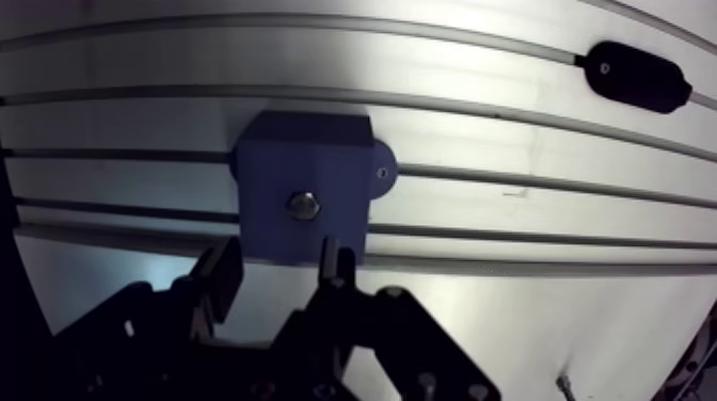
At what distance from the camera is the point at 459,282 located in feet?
1.064

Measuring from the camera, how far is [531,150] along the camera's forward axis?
28.5cm

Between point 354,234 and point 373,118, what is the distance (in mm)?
87

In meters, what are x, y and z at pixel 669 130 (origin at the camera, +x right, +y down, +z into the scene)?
(0.275, -0.071, 0.273)

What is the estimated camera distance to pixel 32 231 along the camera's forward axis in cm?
30.5

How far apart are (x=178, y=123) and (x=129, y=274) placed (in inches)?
5.75

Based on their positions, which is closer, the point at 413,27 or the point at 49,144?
the point at 413,27

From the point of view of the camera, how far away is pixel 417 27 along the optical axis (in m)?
0.252

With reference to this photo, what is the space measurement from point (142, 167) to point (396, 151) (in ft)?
0.641

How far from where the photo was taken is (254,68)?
0.257 meters

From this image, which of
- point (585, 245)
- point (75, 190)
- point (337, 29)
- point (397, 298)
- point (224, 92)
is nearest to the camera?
point (397, 298)

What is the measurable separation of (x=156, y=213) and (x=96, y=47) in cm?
14.4

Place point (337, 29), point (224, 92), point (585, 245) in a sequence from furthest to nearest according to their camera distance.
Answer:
1. point (585, 245)
2. point (224, 92)
3. point (337, 29)

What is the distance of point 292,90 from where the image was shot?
0.889 feet

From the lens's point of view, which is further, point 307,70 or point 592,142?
point 592,142

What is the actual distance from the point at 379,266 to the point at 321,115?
0.419ft

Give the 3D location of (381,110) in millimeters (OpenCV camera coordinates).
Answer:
(18, -69, 273)

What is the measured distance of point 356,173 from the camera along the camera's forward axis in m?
0.219

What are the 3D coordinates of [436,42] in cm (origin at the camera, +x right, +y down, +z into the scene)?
(5.5, -11.2, 25.1)

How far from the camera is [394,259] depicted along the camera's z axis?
32.6 centimetres

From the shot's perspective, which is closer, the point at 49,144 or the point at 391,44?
the point at 391,44

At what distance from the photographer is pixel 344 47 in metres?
0.252

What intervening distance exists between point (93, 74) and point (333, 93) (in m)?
0.186
